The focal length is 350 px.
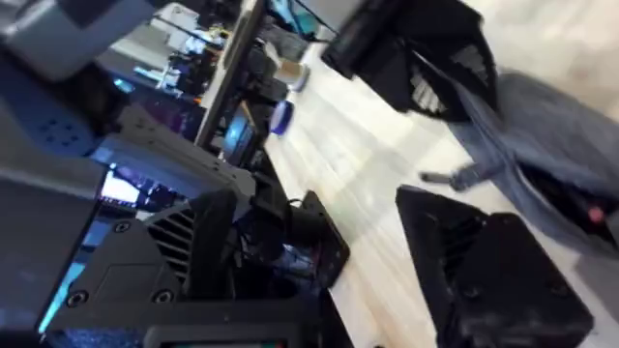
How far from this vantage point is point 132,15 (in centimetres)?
30.5

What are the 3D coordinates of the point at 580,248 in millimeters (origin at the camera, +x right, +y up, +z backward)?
(167, -50, -221)

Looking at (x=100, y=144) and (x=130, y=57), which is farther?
(x=130, y=57)

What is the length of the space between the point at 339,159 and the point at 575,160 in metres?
0.42

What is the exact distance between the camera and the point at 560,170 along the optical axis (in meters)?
0.20

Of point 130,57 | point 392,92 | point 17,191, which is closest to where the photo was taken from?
point 392,92

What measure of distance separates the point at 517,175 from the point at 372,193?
11.00 inches

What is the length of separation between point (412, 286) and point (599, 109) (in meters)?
0.23

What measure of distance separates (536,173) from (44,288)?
288.2 centimetres

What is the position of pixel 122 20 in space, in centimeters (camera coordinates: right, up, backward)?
(-16.7, 13.0, -30.8)

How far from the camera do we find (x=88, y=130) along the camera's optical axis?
358mm

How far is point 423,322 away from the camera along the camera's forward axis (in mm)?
348

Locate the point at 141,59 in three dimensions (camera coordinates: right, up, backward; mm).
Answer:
(-2658, 1695, -5459)

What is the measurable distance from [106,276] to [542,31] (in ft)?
1.31

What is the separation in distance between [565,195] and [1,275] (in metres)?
2.92

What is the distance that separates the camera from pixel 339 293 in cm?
48.4

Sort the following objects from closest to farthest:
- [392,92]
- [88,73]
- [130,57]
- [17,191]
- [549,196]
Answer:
[549,196]
[392,92]
[88,73]
[17,191]
[130,57]

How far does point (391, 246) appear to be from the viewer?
1.387 ft

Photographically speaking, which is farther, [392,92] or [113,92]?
[113,92]

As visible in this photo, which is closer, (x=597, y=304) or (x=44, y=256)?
(x=597, y=304)

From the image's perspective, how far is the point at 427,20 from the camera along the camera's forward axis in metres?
0.26

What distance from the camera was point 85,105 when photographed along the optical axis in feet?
1.18

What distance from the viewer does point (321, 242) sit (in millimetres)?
553
